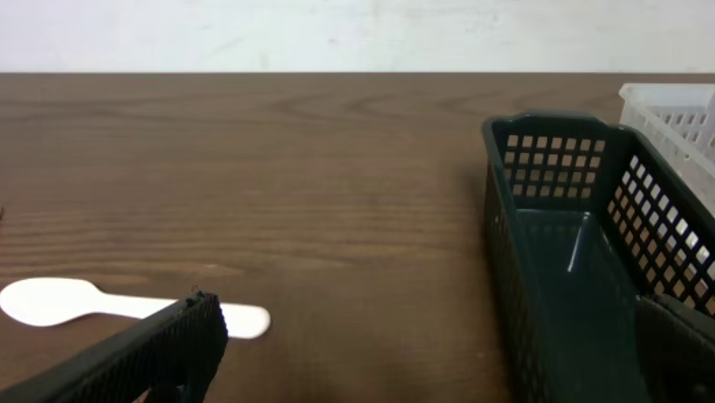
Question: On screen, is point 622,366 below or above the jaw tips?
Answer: In the camera image, point 622,366 is below the jaw tips.

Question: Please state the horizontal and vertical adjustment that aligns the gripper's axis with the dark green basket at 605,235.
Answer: The gripper should go 0.150m to the right and 0.144m down.

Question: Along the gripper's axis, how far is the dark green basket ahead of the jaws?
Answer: About 0.231m along the axis.

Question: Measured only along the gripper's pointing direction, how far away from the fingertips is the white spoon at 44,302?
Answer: About 0.134m, forward only.

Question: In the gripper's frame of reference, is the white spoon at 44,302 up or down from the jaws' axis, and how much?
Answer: The up/down move of the end effector in its own frame that lines it up with the white spoon at 44,302 is 0.126m down.

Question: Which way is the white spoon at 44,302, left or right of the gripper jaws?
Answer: For the white spoon at 44,302, it's left.

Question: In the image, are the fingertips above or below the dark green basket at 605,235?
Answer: In the image, the fingertips are below the dark green basket at 605,235.

